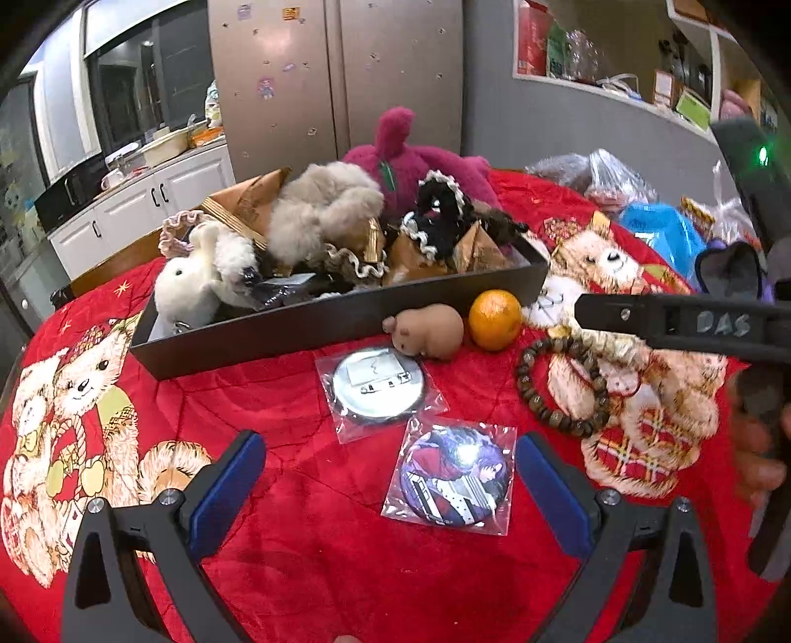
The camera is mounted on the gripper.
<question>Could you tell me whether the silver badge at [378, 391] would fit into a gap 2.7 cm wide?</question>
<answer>No</answer>
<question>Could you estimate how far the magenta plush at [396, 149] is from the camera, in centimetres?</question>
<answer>Approximately 22.5 cm.</answer>
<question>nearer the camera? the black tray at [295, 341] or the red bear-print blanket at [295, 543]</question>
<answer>Going with the red bear-print blanket.</answer>
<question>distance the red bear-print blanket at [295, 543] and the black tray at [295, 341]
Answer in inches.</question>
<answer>It comes to 4.9 in.</answer>
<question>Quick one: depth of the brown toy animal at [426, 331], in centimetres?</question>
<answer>Close to 17.5 cm.</answer>
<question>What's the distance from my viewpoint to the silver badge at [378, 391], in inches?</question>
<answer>Close to 6.8 in.</answer>
